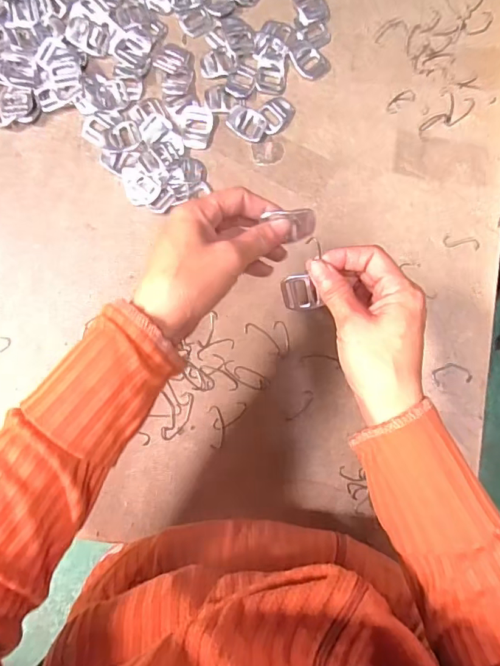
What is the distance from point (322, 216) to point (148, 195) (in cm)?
17.4

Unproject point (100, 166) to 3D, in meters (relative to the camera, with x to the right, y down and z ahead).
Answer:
(-0.146, -0.163, 0.460)

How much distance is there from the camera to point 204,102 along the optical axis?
1.551 ft

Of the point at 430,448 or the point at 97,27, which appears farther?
the point at 97,27

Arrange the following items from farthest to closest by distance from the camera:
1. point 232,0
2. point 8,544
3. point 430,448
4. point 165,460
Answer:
point 232,0, point 165,460, point 430,448, point 8,544

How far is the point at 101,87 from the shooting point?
0.464 m

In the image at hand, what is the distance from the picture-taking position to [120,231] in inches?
18.02

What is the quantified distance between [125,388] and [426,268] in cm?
34.0

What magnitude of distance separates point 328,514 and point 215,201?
1.019 ft

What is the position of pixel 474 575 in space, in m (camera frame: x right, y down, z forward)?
(0.127, 0.138, 0.268)

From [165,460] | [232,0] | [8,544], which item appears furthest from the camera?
[232,0]

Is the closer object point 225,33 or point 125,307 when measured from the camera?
point 125,307

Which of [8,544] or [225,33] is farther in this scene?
[225,33]

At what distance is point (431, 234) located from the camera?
18.93 inches

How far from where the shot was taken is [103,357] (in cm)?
26.0

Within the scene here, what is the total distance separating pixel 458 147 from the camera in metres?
0.491

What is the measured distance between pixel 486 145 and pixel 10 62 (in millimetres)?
487

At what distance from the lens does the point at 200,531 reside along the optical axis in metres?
0.365

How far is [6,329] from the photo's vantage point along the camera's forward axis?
1.457 ft

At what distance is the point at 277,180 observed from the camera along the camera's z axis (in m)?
0.473

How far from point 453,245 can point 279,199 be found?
0.602 ft

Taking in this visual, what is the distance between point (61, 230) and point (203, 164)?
15.2 centimetres

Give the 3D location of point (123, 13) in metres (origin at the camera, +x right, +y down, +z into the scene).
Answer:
(-0.128, -0.324, 0.476)
